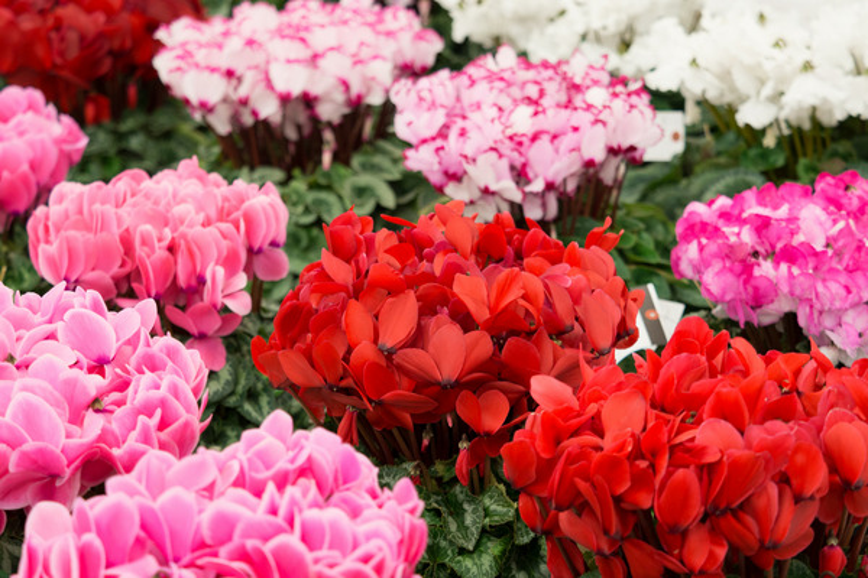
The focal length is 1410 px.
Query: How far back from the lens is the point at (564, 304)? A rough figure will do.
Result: 81 centimeters
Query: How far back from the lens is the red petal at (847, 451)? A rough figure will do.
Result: 69 centimeters
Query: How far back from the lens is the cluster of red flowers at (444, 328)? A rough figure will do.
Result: 77 centimeters
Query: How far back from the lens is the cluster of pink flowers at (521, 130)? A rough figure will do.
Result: 105 centimeters
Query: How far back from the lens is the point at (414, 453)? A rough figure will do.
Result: 85 centimeters
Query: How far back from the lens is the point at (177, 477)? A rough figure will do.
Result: 67 centimeters
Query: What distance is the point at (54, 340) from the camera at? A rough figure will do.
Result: 78 centimeters
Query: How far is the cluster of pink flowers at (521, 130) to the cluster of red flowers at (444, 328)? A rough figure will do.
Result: 31 centimeters
